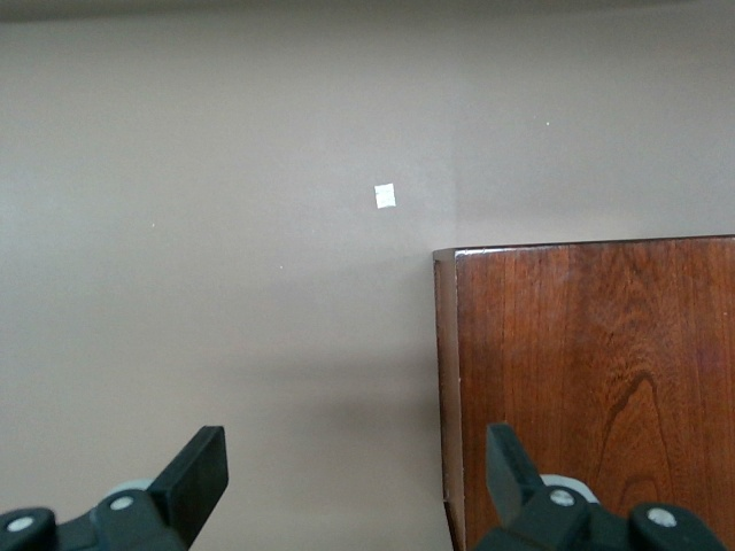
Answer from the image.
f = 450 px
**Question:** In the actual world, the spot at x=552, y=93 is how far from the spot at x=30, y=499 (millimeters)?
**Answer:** 901mm

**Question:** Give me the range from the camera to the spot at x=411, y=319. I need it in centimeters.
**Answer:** 58.9cm

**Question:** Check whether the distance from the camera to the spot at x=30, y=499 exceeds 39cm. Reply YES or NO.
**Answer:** YES

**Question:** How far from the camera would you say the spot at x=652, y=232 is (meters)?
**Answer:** 0.571m

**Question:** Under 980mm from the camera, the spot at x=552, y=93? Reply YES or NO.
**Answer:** YES

